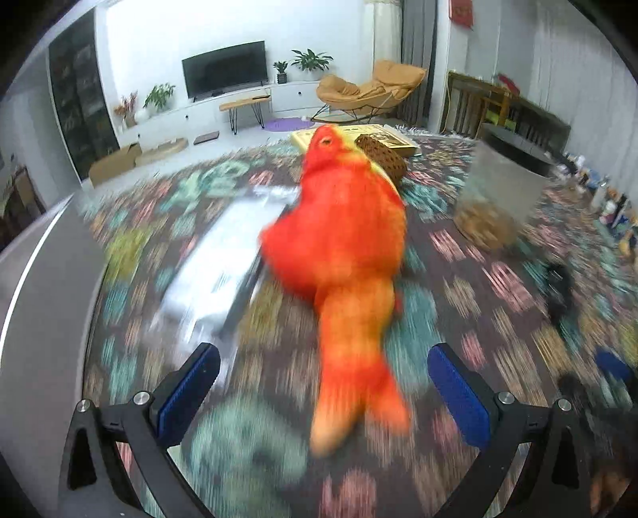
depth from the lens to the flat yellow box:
0.35 m
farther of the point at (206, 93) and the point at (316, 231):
the point at (206, 93)
